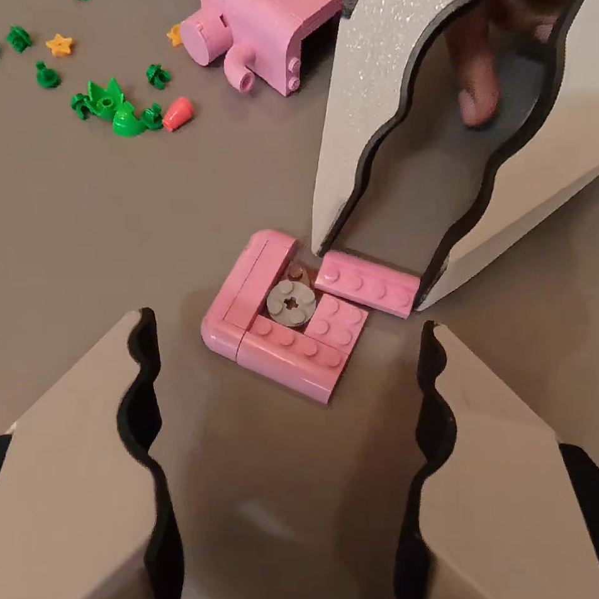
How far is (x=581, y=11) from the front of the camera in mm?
126

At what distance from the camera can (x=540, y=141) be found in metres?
0.136

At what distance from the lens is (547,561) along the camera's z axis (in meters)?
0.065

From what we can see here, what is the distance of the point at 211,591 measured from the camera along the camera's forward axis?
0.132 metres

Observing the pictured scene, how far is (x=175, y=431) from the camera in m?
0.152

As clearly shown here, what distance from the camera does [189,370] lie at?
16.1 cm
